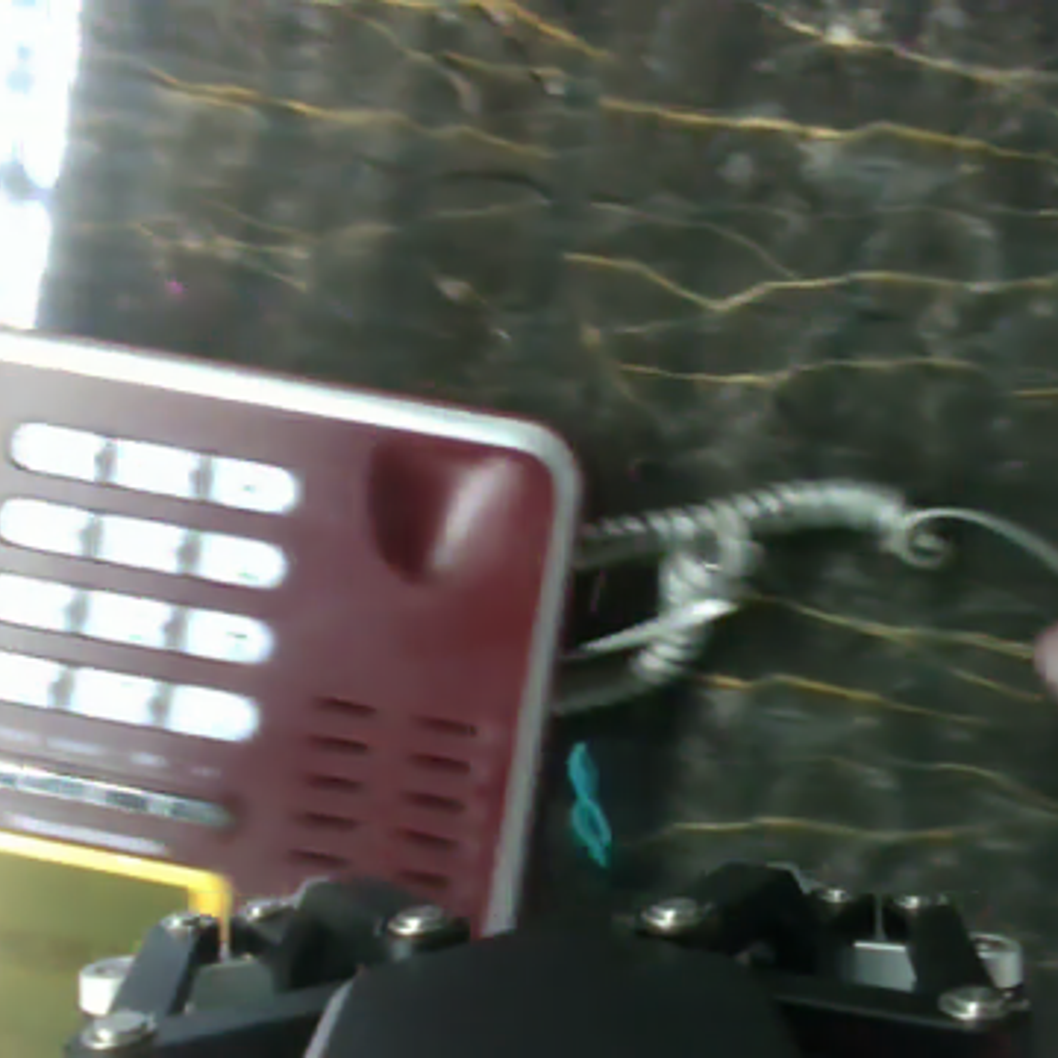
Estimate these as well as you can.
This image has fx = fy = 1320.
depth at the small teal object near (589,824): 0.353 m
